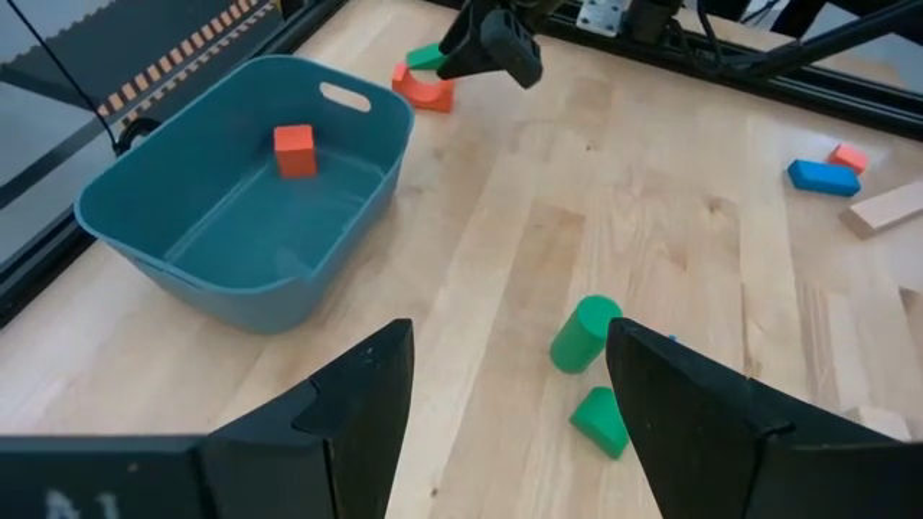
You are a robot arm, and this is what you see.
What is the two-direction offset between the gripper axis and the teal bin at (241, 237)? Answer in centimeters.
left 18.2 centimeters, down 4.7 centimeters
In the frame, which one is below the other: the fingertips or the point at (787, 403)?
the point at (787, 403)
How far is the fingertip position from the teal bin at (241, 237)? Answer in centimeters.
30.9 centimeters
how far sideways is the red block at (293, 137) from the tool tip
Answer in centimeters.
left 15.2 centimeters
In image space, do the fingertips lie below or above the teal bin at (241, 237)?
below
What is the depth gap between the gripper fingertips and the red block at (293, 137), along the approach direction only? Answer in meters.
0.298 meters
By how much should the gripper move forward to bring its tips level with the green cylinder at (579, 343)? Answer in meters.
0.164 meters
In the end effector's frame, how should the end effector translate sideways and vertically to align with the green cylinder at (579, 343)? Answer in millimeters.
right 61 millimeters, down 92 millimeters
